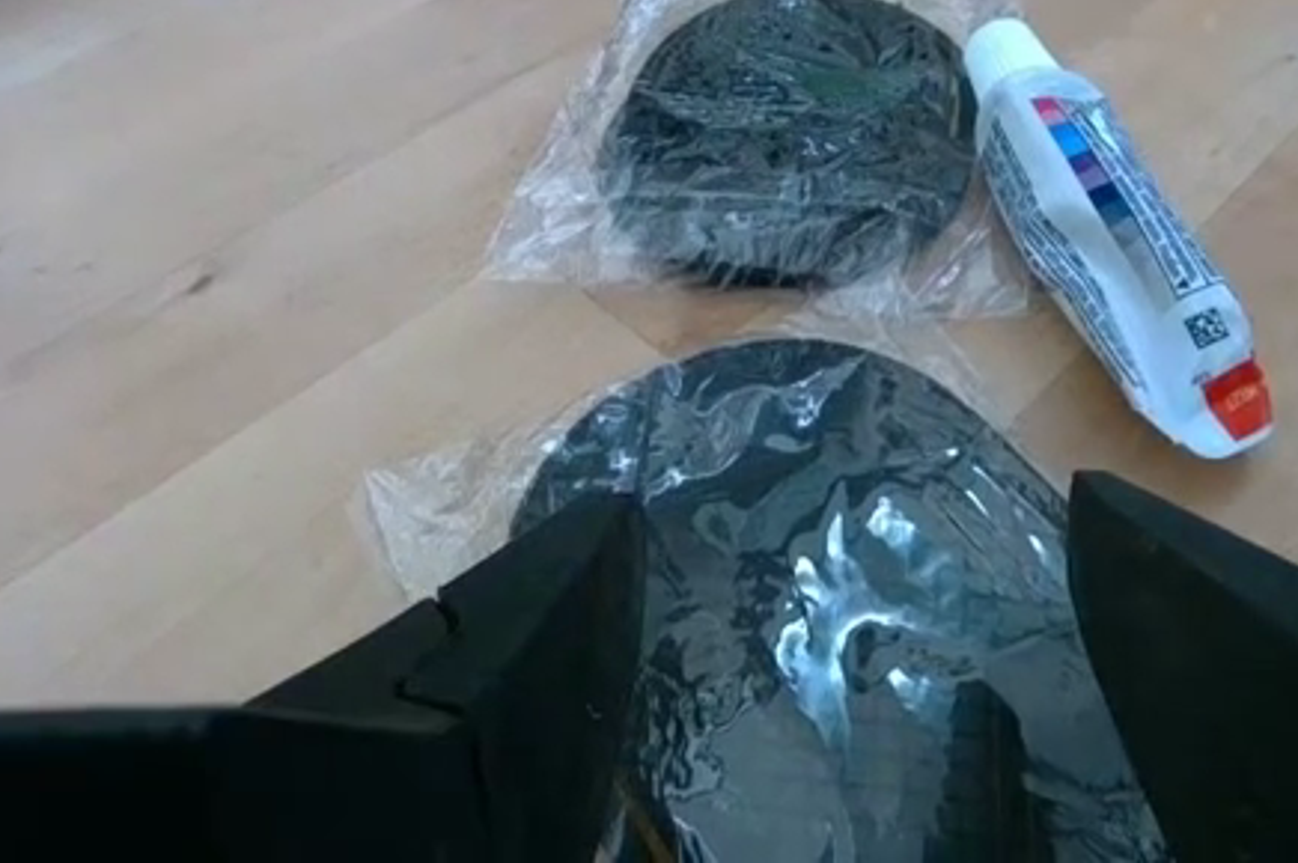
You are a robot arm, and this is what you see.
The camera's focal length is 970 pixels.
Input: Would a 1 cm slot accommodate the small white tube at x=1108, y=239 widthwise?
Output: no
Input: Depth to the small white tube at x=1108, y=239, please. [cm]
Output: Depth: 14.6 cm.
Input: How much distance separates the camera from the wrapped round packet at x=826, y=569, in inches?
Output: Approximately 5.0 in.
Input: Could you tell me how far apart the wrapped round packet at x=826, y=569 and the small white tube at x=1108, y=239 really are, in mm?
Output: I get 66 mm.
